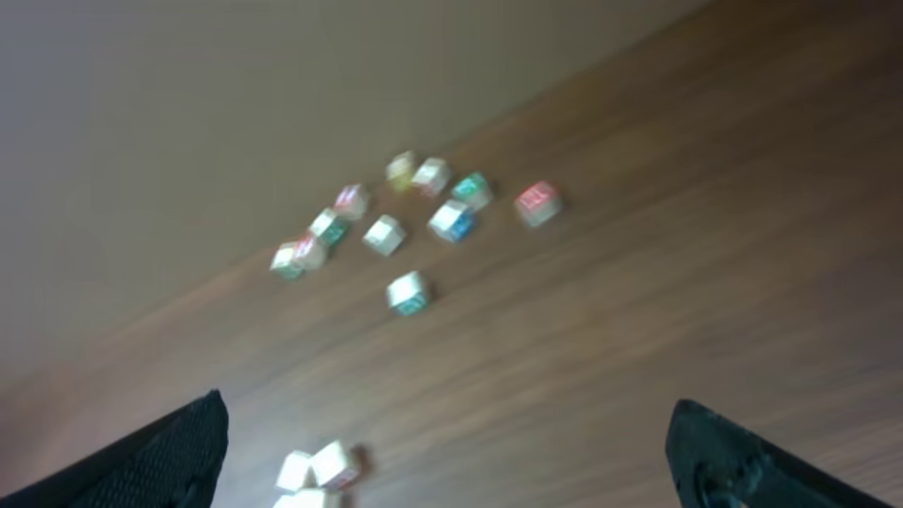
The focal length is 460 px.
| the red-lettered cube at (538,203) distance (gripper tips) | 436 mm. |
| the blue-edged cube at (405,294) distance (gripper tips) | 424 mm. |
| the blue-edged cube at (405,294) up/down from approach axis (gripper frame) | Down 185 mm. |
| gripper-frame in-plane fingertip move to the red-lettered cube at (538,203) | Right 98 mm / down 91 mm. |
